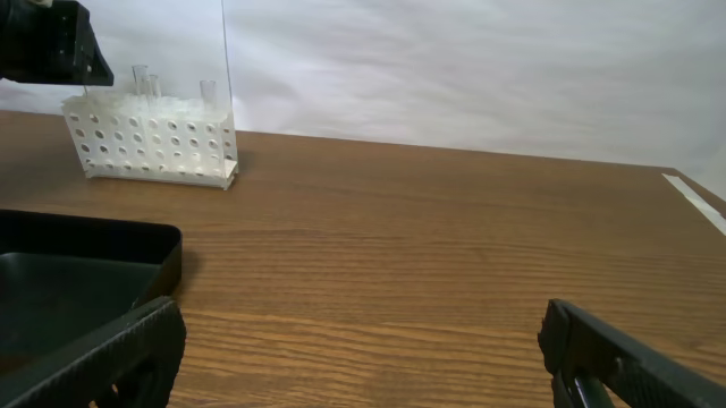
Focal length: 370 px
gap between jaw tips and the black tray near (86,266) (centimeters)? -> Approx. 33.7 cm
